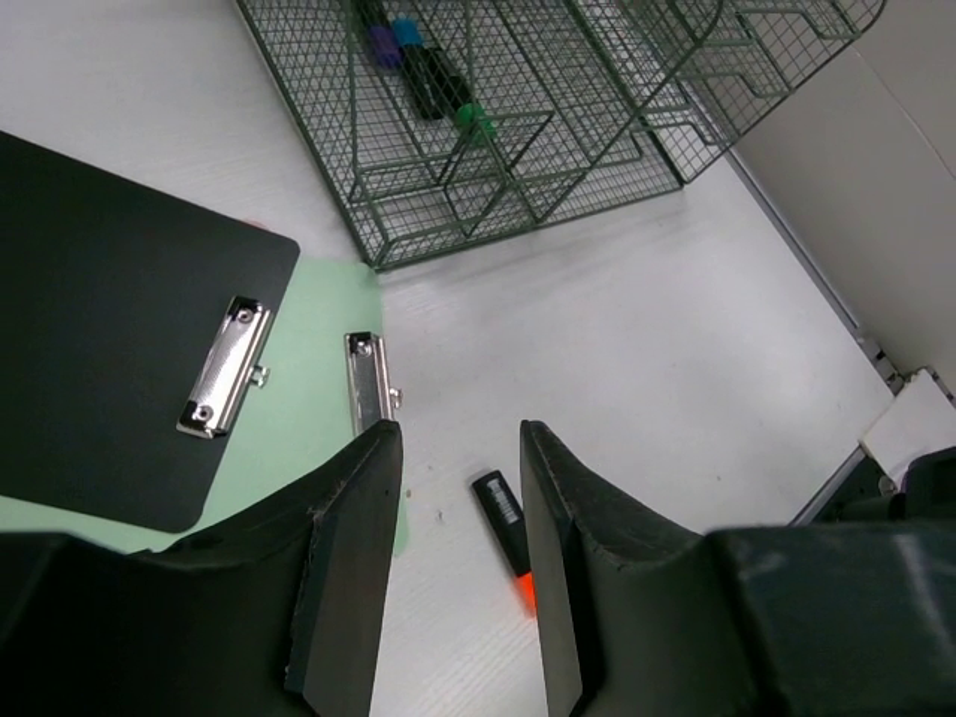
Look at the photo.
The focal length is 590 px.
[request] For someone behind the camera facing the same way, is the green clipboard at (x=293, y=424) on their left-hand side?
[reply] yes
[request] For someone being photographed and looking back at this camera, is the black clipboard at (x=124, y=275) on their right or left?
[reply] right
